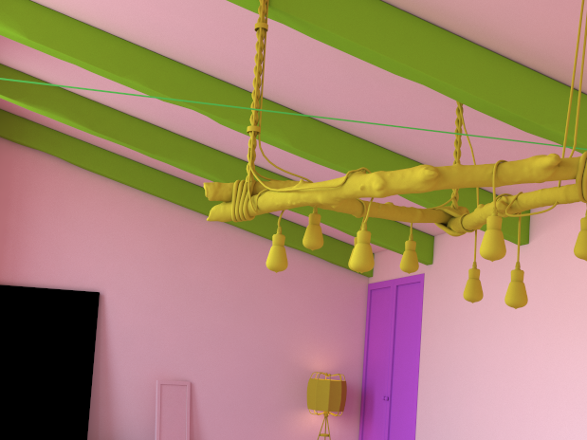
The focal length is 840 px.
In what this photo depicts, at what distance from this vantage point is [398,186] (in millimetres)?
3414

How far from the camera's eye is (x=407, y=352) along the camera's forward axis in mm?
8787

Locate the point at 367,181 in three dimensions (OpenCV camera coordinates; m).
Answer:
(0.30, -0.16, 3.48)

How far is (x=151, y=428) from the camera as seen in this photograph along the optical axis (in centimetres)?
927

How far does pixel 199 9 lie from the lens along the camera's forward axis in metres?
5.16

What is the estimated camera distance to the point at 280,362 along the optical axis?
9.75 metres

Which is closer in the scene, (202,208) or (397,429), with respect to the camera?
(397,429)

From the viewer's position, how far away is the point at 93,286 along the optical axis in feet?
30.6

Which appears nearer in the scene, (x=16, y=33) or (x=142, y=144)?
(x=16, y=33)

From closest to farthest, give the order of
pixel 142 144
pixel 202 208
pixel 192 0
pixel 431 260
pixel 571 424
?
pixel 192 0, pixel 571 424, pixel 142 144, pixel 431 260, pixel 202 208

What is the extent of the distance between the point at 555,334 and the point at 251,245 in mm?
4485

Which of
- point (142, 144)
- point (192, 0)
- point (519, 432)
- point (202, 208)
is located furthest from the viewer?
point (202, 208)

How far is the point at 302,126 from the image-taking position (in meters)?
6.28

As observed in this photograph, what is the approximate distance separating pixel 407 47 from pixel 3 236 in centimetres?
619

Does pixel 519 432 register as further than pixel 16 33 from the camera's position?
Yes

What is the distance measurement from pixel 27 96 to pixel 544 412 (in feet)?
16.9

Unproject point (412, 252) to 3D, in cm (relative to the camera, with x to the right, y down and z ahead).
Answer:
(64, 18, 450)

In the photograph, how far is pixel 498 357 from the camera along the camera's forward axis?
6870 mm

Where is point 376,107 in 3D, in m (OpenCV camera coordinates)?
(0.56, -0.75, 5.73)

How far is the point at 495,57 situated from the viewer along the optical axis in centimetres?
448

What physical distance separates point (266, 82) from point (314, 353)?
4.68 m

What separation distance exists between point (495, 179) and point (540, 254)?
3.32 m

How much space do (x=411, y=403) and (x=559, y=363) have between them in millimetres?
2751
